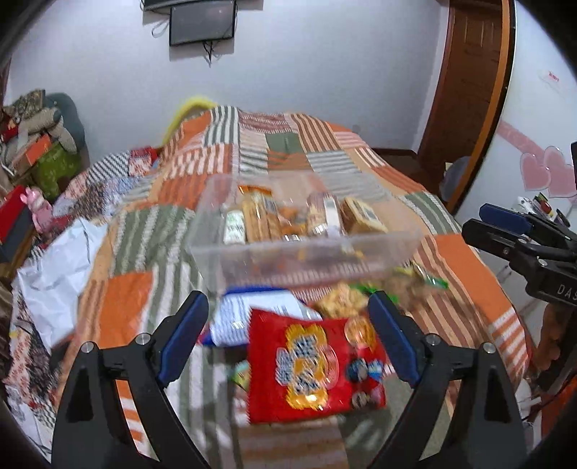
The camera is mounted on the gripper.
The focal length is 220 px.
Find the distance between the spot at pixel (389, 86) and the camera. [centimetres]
146.3

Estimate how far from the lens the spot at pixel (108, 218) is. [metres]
0.556

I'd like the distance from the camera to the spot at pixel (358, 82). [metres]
1.397

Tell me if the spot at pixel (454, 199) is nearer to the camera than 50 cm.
no

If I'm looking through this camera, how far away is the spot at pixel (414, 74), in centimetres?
139.4

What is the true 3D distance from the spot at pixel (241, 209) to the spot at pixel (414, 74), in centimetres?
215.7

